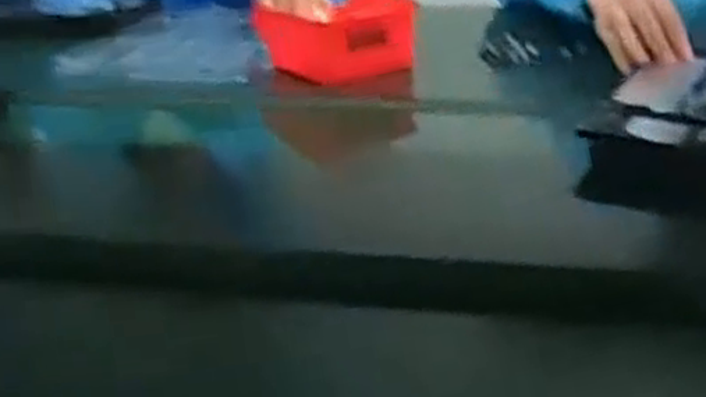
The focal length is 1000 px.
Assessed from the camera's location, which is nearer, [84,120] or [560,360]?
[560,360]

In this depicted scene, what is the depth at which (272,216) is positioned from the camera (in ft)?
4.891

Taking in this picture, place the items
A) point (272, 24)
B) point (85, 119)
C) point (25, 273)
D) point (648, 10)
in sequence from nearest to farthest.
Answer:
point (25, 273) < point (648, 10) < point (272, 24) < point (85, 119)

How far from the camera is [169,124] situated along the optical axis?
145.5 centimetres

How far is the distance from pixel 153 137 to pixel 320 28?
1.957 ft

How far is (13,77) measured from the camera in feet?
4.207

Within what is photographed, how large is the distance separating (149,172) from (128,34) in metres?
0.363

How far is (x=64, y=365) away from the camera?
2.575 feet

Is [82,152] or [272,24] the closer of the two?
[272,24]

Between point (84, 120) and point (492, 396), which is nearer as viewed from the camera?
point (492, 396)

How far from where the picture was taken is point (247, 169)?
57.81 inches

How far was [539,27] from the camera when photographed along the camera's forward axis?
3.893ft

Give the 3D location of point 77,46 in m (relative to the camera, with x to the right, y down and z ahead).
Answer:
(-0.350, -0.193, 1.261)

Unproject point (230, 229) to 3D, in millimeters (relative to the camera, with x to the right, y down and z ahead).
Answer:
(-194, 49, 1584)

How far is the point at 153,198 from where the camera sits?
1595mm

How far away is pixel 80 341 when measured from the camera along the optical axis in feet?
2.606

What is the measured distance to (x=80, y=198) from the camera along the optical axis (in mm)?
1535

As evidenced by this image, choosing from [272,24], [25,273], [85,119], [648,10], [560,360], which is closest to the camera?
[560,360]

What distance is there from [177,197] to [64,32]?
1.345 ft

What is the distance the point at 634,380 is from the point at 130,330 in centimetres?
40.0

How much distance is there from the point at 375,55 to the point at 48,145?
28.20 inches

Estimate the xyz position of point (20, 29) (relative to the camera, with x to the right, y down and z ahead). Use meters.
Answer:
(-0.422, -0.214, 1.257)

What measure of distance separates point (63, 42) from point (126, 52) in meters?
0.081
